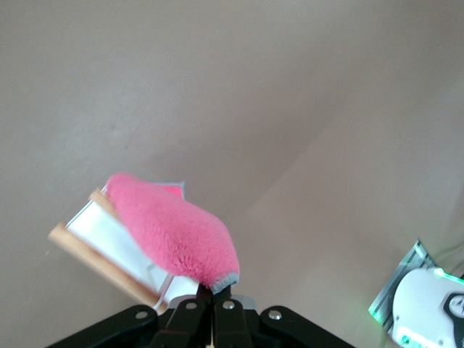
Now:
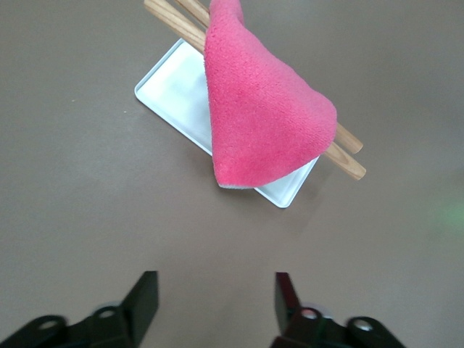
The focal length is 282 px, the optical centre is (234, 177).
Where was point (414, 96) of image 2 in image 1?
[329, 223]
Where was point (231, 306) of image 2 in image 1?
out of view
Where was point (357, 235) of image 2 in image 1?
out of view
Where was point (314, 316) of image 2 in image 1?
on the gripper
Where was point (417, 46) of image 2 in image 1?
[341, 175]
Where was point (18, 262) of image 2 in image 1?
out of view
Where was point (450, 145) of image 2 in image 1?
[354, 266]
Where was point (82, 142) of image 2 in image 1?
[0, 285]
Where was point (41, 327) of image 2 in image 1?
on the gripper
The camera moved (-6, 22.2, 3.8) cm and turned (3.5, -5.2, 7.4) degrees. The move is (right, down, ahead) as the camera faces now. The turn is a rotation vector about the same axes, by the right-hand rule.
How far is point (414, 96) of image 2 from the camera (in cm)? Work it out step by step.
Same point in image 1: (329, 223)
Lens distortion: small
Corrected for the turn = (329, 223) rotated by (-3.5, 5.2, -7.4) degrees = (366, 228)
Shift in y = 228 − 96 = 132 px
Pixels from centre = 228 − 177 = 51 px
Depth = (focal length × move down − pixels from centre × move ahead) / shift = (282 × 22.2 − 51 × 3.8) / 132 = (6260.4 − 193.8) / 132 = 6066.6 / 132 = 46.0 cm
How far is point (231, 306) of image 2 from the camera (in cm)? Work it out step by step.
Same point in image 1: out of view, so can't triangulate
Estimated depth ≈ 32.8 cm
